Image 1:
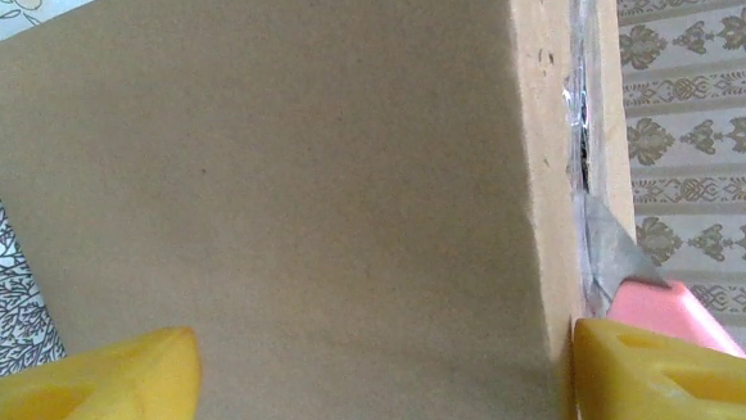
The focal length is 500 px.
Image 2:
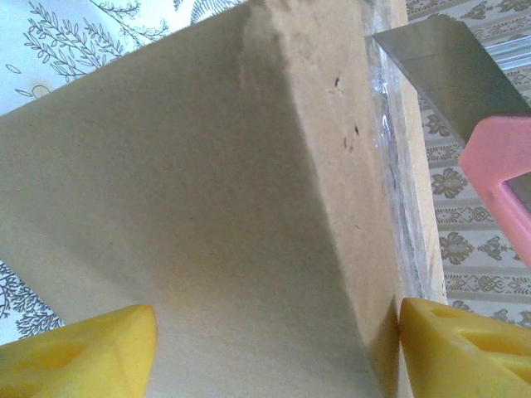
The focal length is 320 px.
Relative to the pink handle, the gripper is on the left.
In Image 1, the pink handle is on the right.
